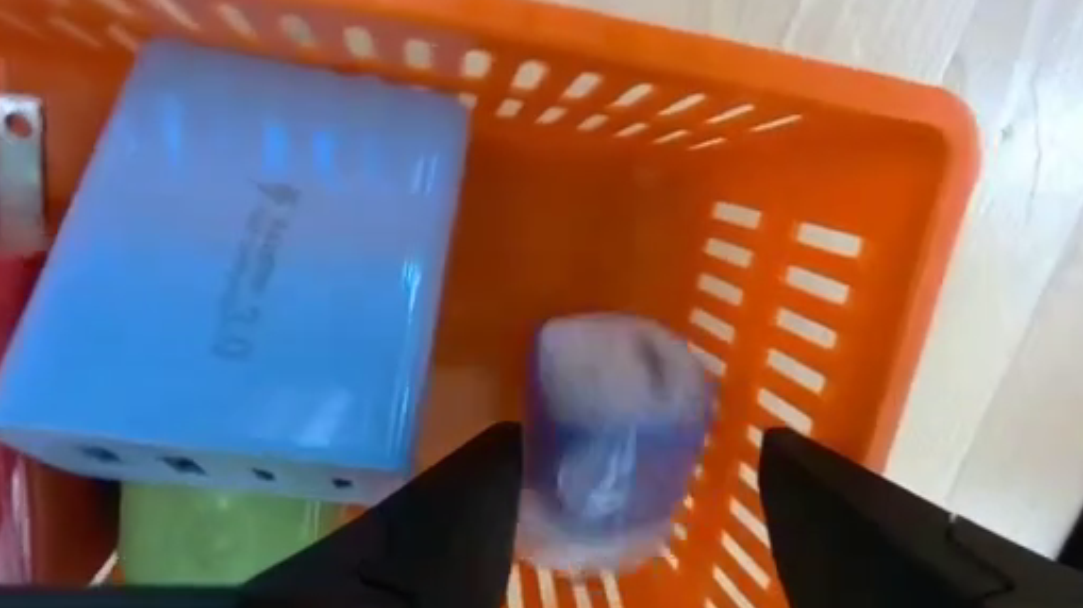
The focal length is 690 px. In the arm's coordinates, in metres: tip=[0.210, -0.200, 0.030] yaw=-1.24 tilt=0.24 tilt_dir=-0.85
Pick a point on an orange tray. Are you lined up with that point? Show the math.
Orange tray: pixel (888, 137)
Going straight down, the gripper lands at: (636, 452)
Error right in the image ≈ 0.026 m
Error up in the image ≈ 0.048 m
Image right, in the arm's axes = (cos(yaw), sin(yaw)) = (cos(-1.24), sin(-1.24)) = (0.325, -0.946)
Image up, in the arm's axes = (-sin(yaw), cos(yaw)) = (0.946, 0.325)
Move = error right · image right + error up · image up = 0.026 · (0.325, -0.946) + 0.048 · (0.946, 0.325) = (0.054, -0.009) m
Target = tip + move = (0.210, -0.200) + (0.054, -0.009) = (0.264, -0.209) m
Distance to move = √(0.054² + (-0.009)²) = 0.055 m
Lined up (within 0.02 m)? 0.055 ≥ 0.02, so no
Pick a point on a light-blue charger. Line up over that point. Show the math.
Light-blue charger: pixel (239, 283)
Going straight down, the gripper lands at: (636, 452)
Error right in the image ≈ -0.053 m
Error up in the image ≈ 0.032 m
Image right, in the arm's axes = (cos(yaw), sin(yaw)) = (cos(-1.24), sin(-1.24)) = (0.325, -0.946)
Image up, in the arm's axes = (-sin(yaw), cos(yaw)) = (0.946, 0.325)
Move = error right · image right + error up · image up = -0.053 · (0.325, -0.946) + 0.032 · (0.946, 0.325) = (0.013, 0.061) m
Target = tip + move = (0.210, -0.200) + (0.013, 0.061) = (0.223, -0.139) m
Distance to move = √(0.013² + 0.061²) = 0.062 m
Lined up before moving (within 0.02 m)? 0.062 ≥ 0.02, so no
